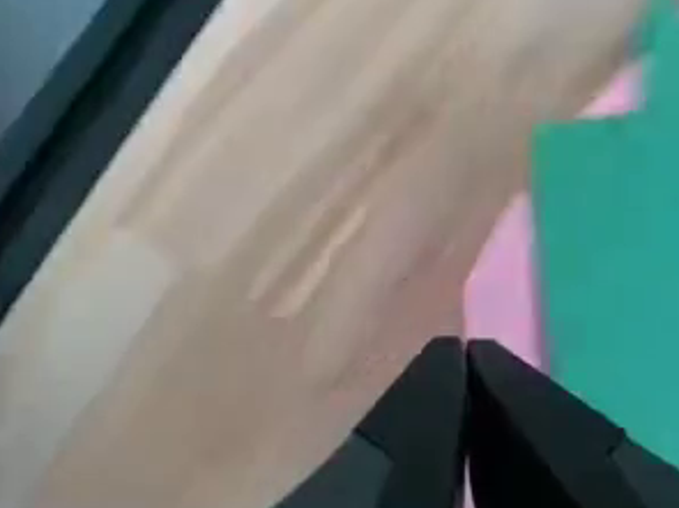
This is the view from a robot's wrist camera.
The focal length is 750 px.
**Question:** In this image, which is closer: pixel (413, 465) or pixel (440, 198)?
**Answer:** Pixel (413, 465).

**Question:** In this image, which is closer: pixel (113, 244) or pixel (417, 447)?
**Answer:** Pixel (417, 447).

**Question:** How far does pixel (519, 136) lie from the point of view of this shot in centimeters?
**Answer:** Approximately 17 centimetres.

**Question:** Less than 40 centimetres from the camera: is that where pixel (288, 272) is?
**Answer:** Yep.

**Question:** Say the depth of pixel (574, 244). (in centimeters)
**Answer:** Approximately 16 centimetres.

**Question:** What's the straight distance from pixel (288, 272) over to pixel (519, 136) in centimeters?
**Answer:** Approximately 6 centimetres.

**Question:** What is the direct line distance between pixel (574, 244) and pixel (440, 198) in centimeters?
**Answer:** Approximately 3 centimetres.

